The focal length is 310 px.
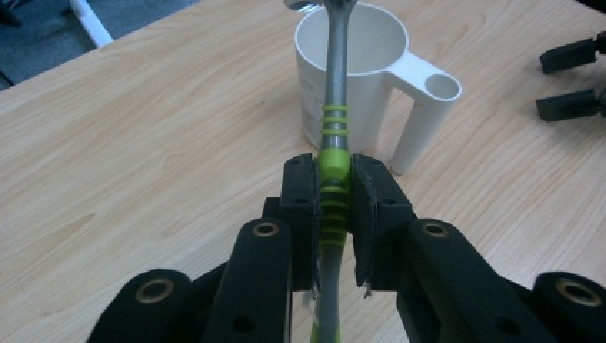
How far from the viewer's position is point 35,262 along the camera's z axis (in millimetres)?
233

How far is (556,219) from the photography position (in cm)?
24.2

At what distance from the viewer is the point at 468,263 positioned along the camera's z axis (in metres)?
0.062

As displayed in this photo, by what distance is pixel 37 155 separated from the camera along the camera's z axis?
281 mm

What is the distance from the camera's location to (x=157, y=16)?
1.365 metres

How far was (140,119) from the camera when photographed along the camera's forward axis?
0.299m

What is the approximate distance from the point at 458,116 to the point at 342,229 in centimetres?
24.6

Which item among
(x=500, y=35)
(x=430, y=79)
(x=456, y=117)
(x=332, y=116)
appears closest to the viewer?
(x=332, y=116)

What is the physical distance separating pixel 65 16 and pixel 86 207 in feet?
5.350

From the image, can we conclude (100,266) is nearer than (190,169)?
Yes

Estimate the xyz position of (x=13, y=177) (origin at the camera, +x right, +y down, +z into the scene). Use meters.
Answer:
(-0.253, 0.005, 0.269)

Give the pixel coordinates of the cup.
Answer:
(358,70)

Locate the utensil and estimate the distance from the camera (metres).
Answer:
[333, 107], 0.107 metres

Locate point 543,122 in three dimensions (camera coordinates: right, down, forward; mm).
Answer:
(227, -47, 290)

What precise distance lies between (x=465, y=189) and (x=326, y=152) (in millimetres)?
199

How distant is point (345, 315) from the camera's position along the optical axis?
0.692 ft

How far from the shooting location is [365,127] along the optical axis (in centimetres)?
24.1

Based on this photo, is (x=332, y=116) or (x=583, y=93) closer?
(x=332, y=116)

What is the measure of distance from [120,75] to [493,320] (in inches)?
14.97
